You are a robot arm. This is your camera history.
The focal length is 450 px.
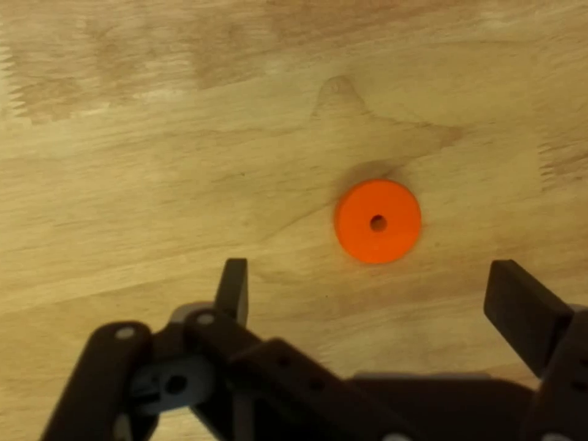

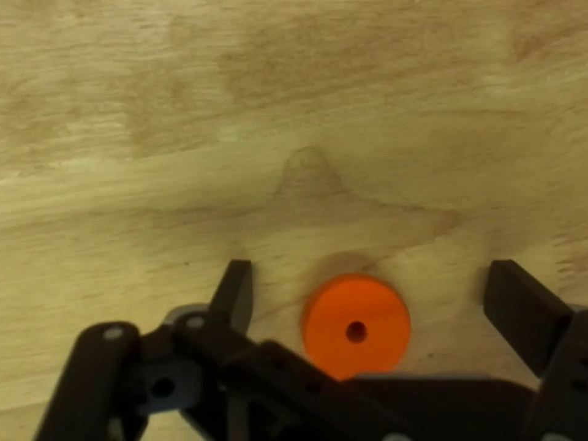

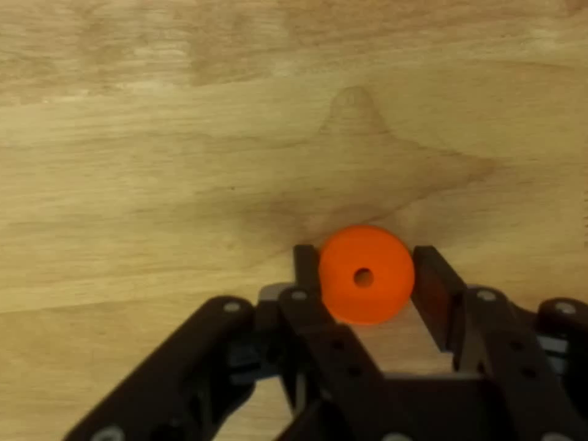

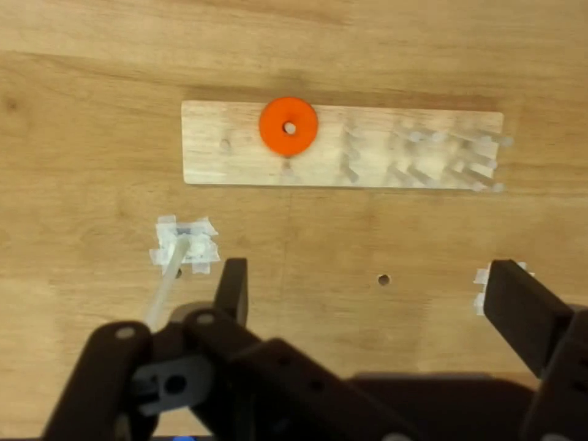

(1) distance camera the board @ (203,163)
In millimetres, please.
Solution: around 294 millimetres
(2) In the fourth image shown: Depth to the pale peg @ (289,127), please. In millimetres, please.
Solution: around 291 millimetres
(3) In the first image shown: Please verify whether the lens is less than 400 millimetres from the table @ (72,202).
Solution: yes
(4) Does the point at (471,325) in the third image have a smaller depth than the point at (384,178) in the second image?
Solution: yes
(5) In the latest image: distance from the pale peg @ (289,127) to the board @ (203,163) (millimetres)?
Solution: around 61 millimetres
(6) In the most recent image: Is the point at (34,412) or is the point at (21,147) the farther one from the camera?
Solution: the point at (34,412)
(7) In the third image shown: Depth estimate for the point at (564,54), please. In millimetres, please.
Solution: around 167 millimetres
